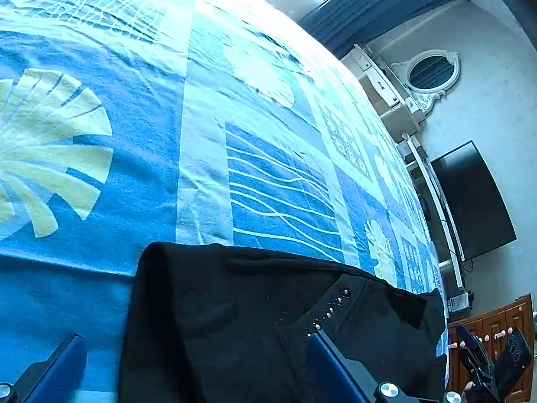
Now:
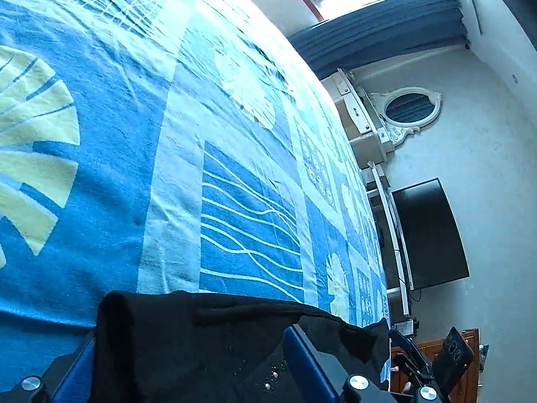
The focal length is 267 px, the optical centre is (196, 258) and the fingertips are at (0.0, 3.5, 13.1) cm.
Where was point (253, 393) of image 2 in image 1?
[294, 341]
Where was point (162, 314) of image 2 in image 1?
[198, 262]
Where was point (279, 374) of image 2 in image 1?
[321, 326]
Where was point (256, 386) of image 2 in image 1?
[297, 335]
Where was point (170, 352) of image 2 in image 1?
[207, 294]
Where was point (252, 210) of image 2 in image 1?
[279, 178]
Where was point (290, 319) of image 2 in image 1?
[328, 276]
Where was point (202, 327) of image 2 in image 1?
[237, 276]
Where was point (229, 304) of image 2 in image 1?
[262, 257]
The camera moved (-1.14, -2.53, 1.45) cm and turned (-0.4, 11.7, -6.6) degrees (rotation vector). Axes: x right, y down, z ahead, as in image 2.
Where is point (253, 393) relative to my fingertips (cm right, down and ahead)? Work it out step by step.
Same point in image 1: (294, 341)
Lens distortion: too large to triangulate
Estimated depth ≈ 15.0 cm
Right of the camera ≈ 3.6 cm
Down from the camera ≈ 8.5 cm
Offset = (right, down, depth) - fingertips = (3.6, 8.5, 15.0) - (0.0, 3.5, 13.1) = (3.6, 5.0, 1.9) cm
Is that point where the fingertips would close? no
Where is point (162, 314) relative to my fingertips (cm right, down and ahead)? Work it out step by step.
Same point in image 1: (198, 262)
Lens distortion: small
Without the rotation = (198, 262) rotated by (0.4, -11.7, 6.6) degrees = (143, 257)
Disparity in y = 257 - 314 = -57 px
Pixels from centre = 257 - 258 = -1 px
Depth = (focal length · move down - pixels from centre · move ahead) / disparity = (267 · (-2.53) - (-1) · 1.45) / (-57) = (-675.51 - (-1.45)) / (-57) = -674.06 / (-57) = 11.8 cm
Right of the camera = (x - centre x) · depth / focal length = (162 - 196) · 11.8 / 267 = -1.5 cm
Down from the camera = (y - centre y) · depth / focal length = (314 - 258) · 11.8 / 267 = 2.5 cm
Offset = (right, down, depth) - fingertips = (-1.5, 2.5, 11.8) - (0.0, 3.5, 13.1) = (-1.5, -1.0, -1.3) cm
Is that point where the fingertips would close? maybe
